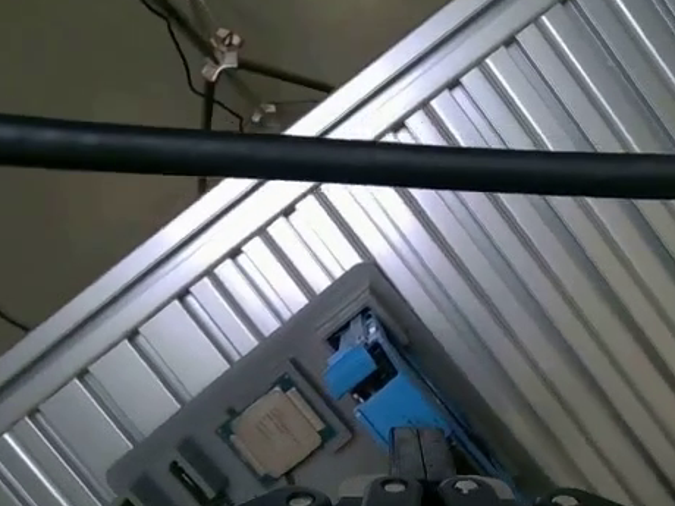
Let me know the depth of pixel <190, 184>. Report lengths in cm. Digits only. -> 122
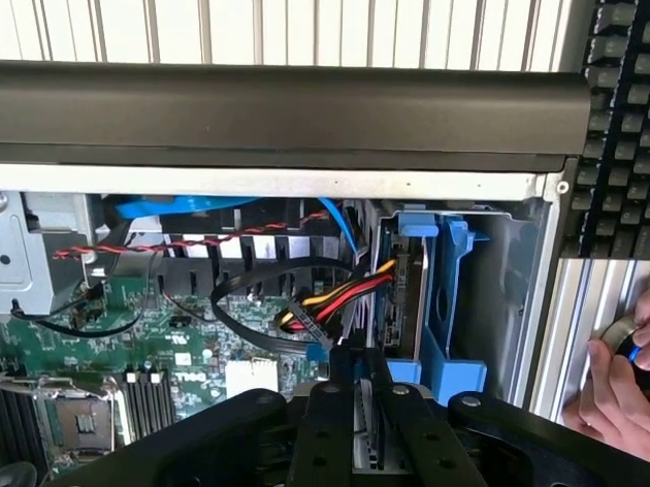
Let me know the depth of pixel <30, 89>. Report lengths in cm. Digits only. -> 15
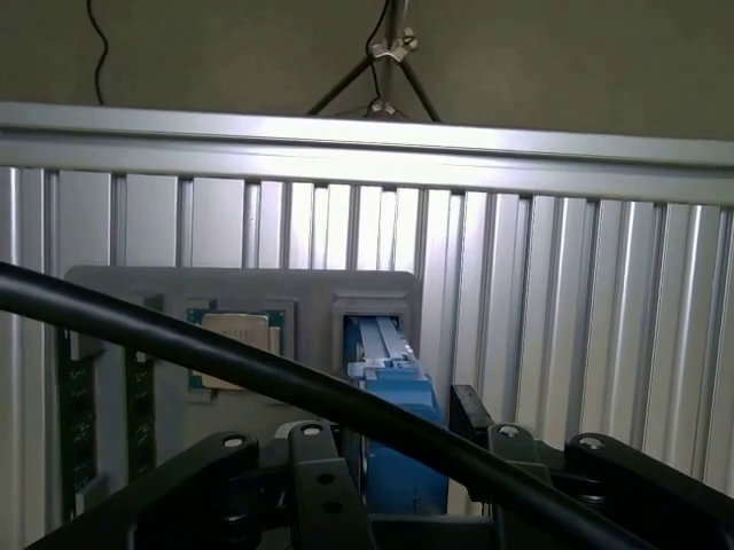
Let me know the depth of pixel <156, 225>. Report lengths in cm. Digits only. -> 26
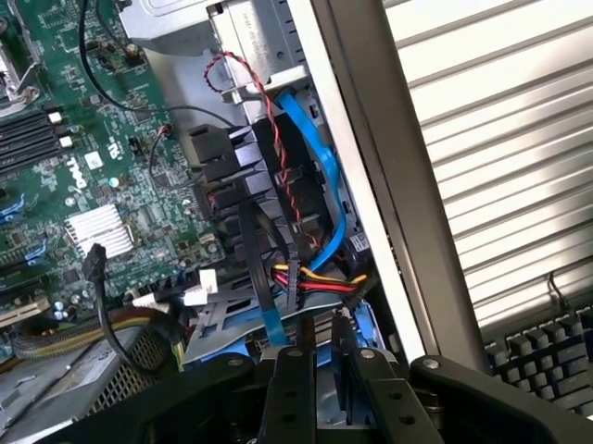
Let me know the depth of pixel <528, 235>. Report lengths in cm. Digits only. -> 39
